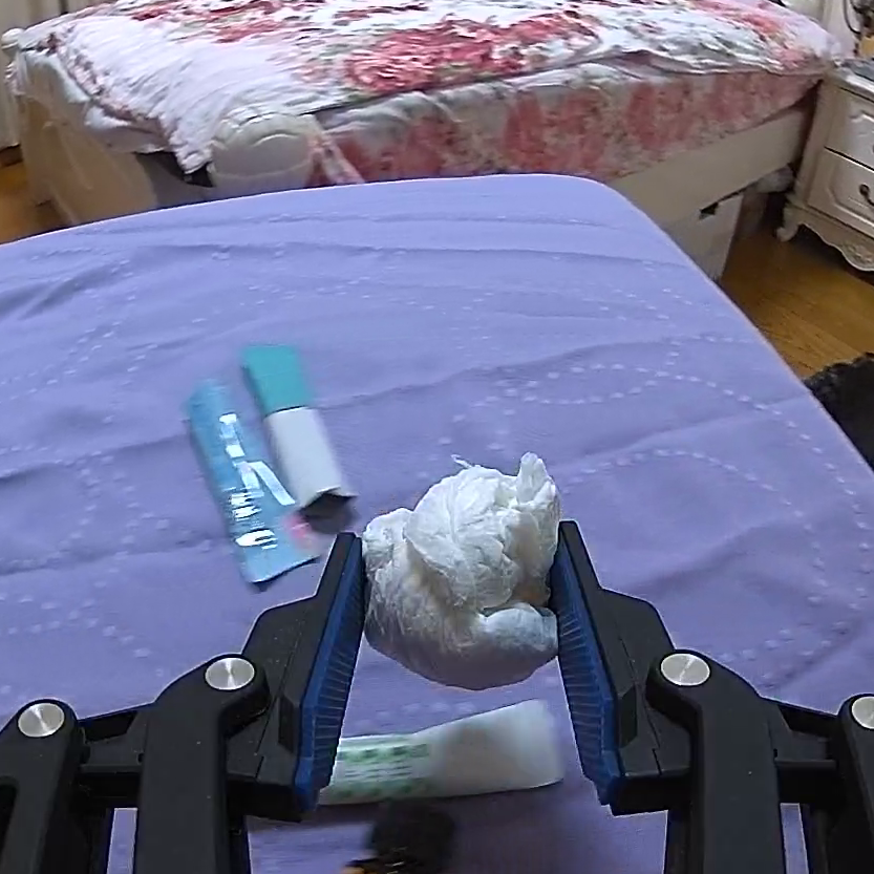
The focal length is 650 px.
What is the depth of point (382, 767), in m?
0.136
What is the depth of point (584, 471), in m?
0.225
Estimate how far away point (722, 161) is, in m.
1.253
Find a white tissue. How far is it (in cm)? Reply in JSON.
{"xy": [454, 569], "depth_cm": 9.6}
